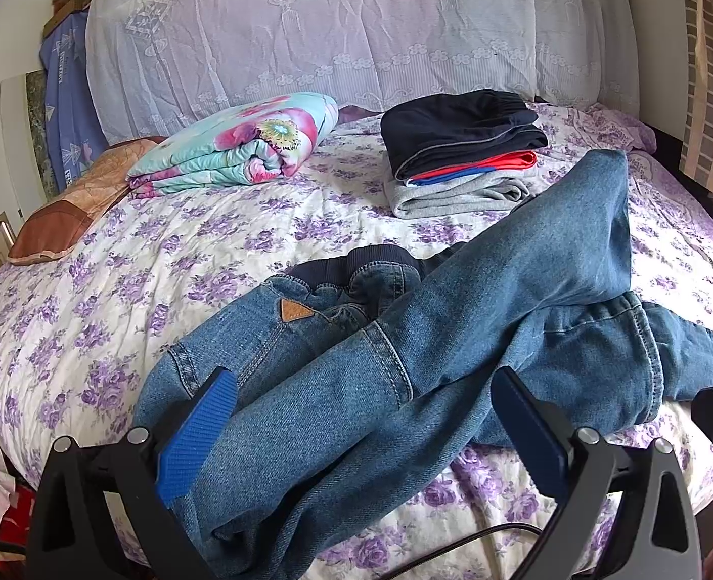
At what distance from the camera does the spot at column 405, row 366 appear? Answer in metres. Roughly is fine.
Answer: around 0.14 metres
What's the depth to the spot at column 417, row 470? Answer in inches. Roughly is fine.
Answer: around 5 inches
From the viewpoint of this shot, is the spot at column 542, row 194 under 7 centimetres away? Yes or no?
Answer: no
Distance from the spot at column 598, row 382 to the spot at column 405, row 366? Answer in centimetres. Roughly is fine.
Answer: around 15 centimetres
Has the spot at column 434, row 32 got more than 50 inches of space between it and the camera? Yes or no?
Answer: no
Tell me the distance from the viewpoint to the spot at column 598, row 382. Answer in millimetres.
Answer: around 163 millimetres
